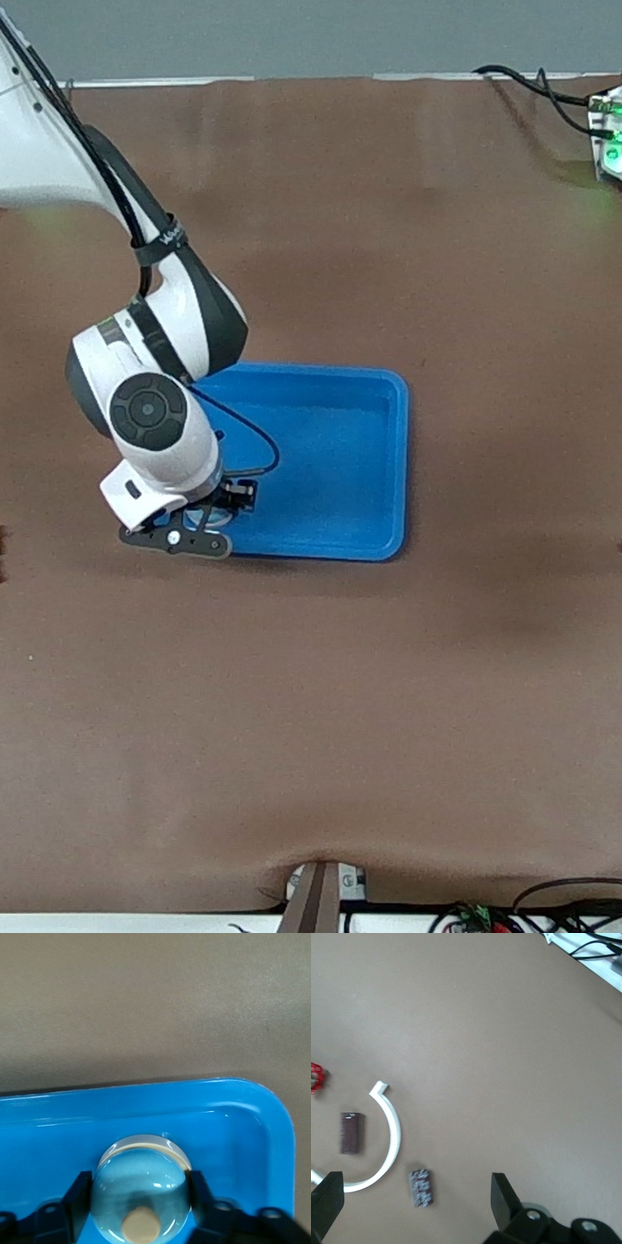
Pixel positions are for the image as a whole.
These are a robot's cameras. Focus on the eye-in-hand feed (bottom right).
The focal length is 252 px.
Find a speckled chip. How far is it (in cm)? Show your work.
Location: (421, 1188)
Edges: (419, 1169), (422, 1207)
Size in pixels = √((422 − 419)² + (1207 − 1169)²) = 38 px
Real size ≈ 5.1 cm
Distance = focal length × real size ÷ size in pixels = 252 × 5.1 ÷ 38 = 33.8 cm
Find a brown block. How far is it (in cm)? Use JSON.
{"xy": [350, 1132], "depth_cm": 37.1}
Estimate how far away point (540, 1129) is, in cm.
36.2
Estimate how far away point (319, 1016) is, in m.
0.413
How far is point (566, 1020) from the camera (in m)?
0.371
